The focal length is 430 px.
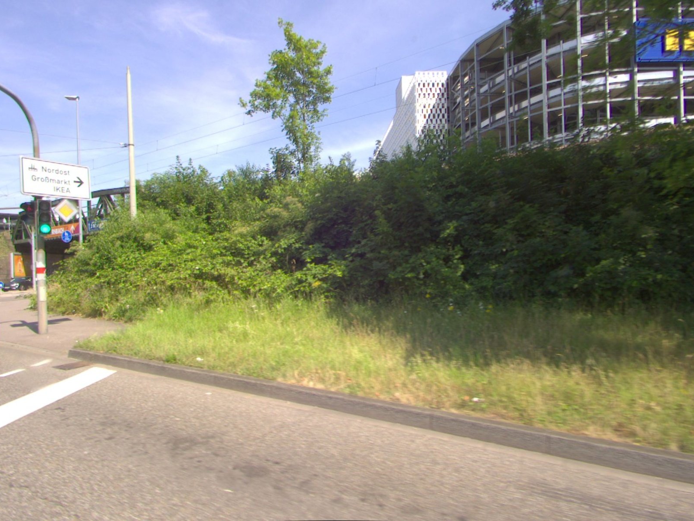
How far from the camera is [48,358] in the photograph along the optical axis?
7.33 m

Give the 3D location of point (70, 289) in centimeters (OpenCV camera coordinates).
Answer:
(-947, 95, 1425)

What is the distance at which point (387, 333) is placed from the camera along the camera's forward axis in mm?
7791

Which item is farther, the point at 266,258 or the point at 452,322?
the point at 266,258

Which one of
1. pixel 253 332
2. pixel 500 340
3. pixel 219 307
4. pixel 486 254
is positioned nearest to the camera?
pixel 500 340

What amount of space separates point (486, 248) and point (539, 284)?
1361 millimetres

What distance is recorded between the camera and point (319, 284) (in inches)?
379

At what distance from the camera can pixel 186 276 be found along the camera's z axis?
11.7 metres

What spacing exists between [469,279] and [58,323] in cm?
1145

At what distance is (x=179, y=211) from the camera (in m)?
21.1

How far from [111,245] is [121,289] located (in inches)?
72.8

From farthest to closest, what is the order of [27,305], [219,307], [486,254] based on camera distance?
[27,305], [219,307], [486,254]

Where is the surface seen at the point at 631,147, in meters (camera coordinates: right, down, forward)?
(4.09, -1.56, 6.32)

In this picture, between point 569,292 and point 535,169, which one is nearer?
point 569,292

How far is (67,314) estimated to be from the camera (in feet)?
45.8

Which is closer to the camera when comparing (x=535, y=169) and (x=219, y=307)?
(x=219, y=307)

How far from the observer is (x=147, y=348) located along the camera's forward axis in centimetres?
719

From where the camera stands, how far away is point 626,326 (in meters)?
7.67

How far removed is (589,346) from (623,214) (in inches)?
227

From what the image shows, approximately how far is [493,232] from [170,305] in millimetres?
8333

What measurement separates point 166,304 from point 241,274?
2548mm

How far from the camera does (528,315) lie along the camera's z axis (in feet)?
27.2

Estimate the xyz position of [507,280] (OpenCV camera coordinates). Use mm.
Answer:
(3455, 421, 9328)
